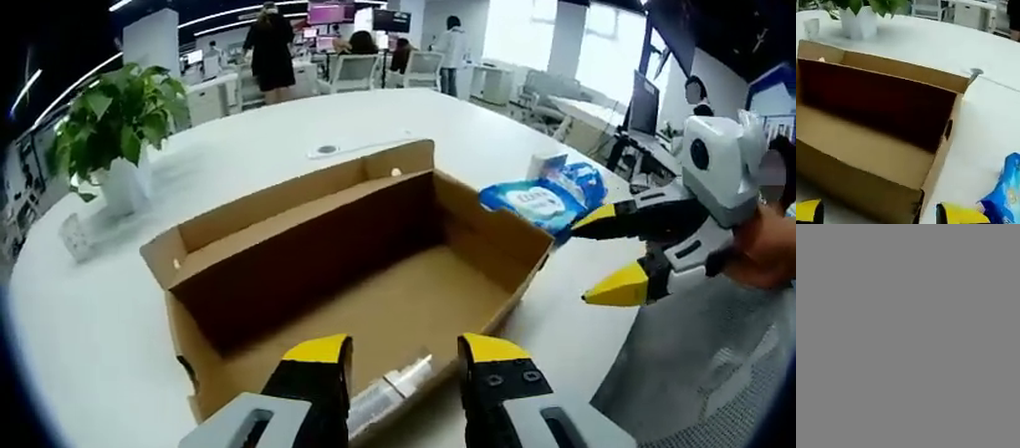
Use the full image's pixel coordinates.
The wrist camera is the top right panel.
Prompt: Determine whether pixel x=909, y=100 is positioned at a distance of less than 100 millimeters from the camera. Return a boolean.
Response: false

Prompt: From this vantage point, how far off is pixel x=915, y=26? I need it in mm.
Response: around 947 millimeters

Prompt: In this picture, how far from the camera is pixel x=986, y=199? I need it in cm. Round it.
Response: around 19 centimeters

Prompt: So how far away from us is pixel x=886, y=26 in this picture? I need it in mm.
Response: around 919 millimeters

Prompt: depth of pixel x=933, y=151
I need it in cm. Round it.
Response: around 29 centimeters

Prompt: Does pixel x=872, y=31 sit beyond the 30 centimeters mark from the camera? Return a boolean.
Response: true

